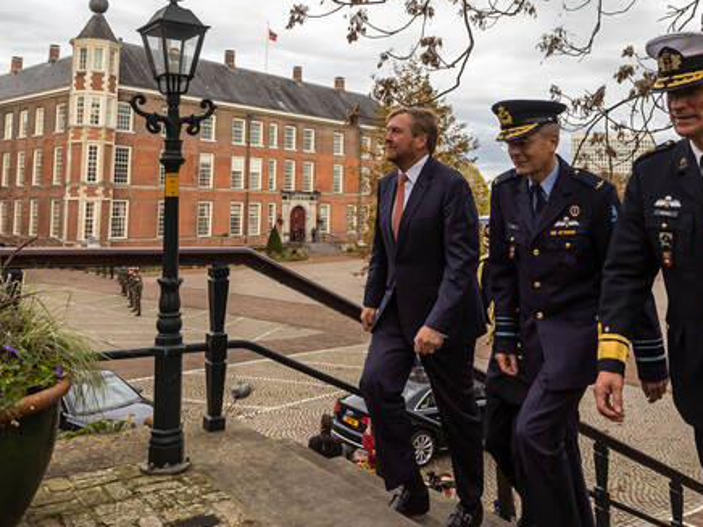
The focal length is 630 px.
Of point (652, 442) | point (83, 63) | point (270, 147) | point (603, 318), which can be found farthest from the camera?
point (270, 147)

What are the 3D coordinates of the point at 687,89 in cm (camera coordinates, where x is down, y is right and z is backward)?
(-63, 120, -223)

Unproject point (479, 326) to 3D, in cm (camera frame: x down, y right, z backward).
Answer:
(31, 65, -330)

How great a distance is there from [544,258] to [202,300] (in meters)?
24.2

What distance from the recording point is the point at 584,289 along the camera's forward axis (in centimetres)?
296

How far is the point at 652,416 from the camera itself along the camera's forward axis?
14.4 meters

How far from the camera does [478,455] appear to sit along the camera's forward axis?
131 inches

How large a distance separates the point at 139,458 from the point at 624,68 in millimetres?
4298

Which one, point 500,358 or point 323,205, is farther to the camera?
point 323,205

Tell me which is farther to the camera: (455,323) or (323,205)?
(323,205)

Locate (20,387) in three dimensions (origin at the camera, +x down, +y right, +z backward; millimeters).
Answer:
(477, -1298, -2481)

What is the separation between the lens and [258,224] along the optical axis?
50877 mm

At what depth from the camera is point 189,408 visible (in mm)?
12995

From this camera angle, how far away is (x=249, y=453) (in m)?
3.65

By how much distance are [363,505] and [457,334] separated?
0.91 m

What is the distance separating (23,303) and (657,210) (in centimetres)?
271

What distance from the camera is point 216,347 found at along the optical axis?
12.4ft

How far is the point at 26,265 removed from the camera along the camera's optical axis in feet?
10.3

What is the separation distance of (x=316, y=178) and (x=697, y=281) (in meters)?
53.3

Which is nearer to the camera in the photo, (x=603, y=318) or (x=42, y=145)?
(x=603, y=318)

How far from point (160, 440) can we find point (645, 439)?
38.5 ft

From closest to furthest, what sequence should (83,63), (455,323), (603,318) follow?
(603,318), (455,323), (83,63)

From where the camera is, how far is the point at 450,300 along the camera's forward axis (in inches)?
123
